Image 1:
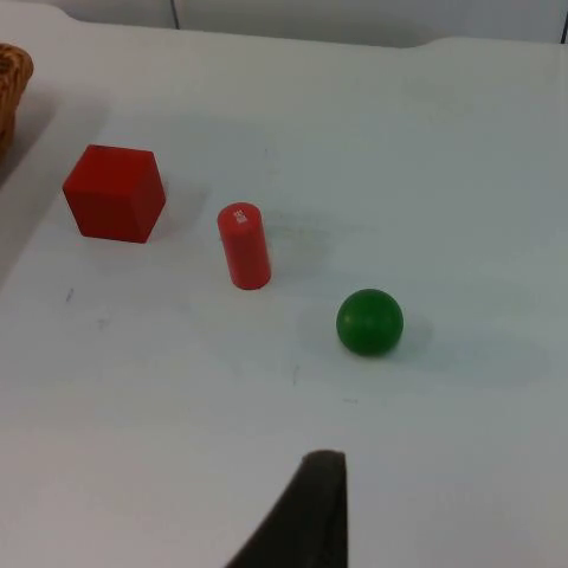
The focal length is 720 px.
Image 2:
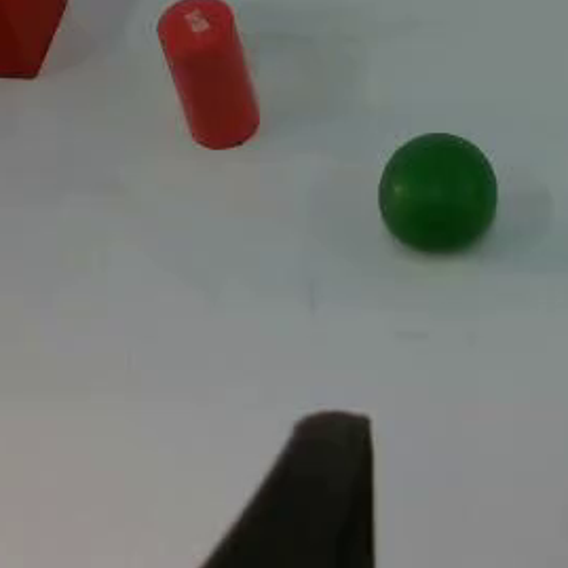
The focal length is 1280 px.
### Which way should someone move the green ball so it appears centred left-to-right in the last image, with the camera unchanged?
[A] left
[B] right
[A] left

